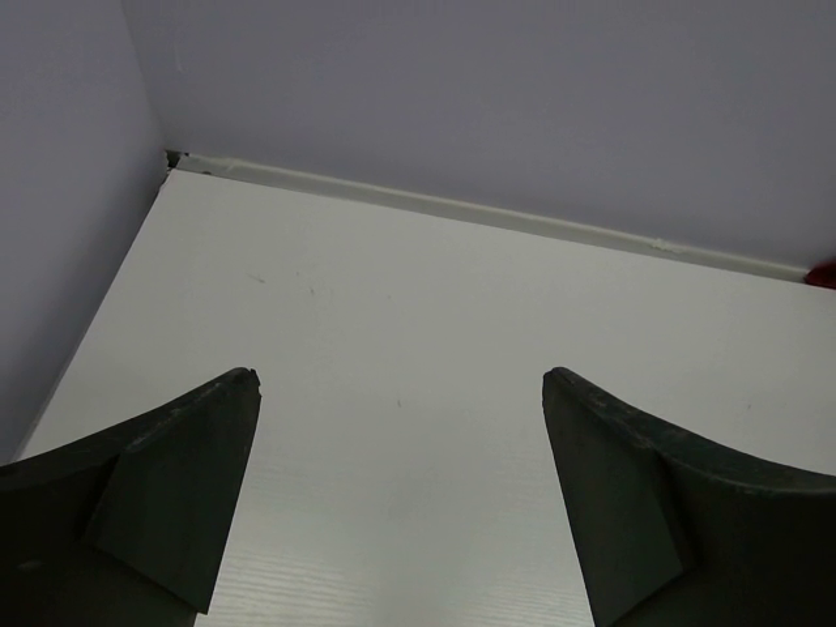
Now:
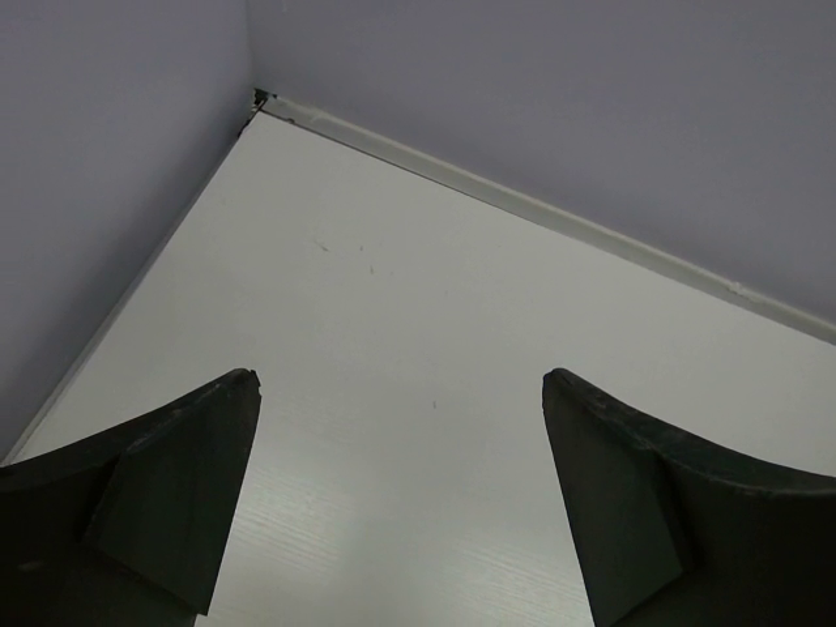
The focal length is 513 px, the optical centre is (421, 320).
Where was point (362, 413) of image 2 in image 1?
[329, 427]
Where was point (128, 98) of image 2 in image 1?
[33, 165]
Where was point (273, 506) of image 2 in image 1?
[255, 537]
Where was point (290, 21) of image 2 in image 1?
[187, 77]
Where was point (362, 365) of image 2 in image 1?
[320, 381]
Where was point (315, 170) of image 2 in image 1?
[238, 212]
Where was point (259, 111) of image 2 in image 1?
[173, 169]
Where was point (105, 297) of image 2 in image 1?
[42, 372]
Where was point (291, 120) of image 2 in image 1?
[208, 172]
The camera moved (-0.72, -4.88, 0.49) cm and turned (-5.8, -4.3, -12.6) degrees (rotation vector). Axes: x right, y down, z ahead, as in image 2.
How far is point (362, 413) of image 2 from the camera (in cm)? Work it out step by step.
Same point in image 1: (329, 427)
Lens distortion: small
With the camera's turn undone = (329, 427) rotated by (5.8, 4.3, 12.6) degrees = (354, 355)
Parallax in y = 355 - 413 = -58 px
Pixels from centre = 355 - 320 = 35 px
Depth = (focal length · move down - pixels from centre · move ahead) / parallax = (513 · (-4.88) - 35 · 0.49) / (-58) = (-2503.44 - 17.15) / (-58) = -2520.59 / (-58) = 43.5 cm
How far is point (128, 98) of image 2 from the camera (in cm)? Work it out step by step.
Same point in image 1: (33, 165)
Lens distortion: small
With the camera's turn undone = (33, 165) rotated by (5.8, 4.3, 12.6) degrees = (122, 38)
Parallax in y = 38 - 98 = -60 px
Pixels from centre = 38 - 320 = -282 px
Depth = (focal length · move down - pixels from centre · move ahead) / parallax = (513 · (-4.88) - (-282) · 0.49) / (-60) = (-2503.44 - (-138.18)) / (-60) = -2365.26 / (-60) = 39.4 cm
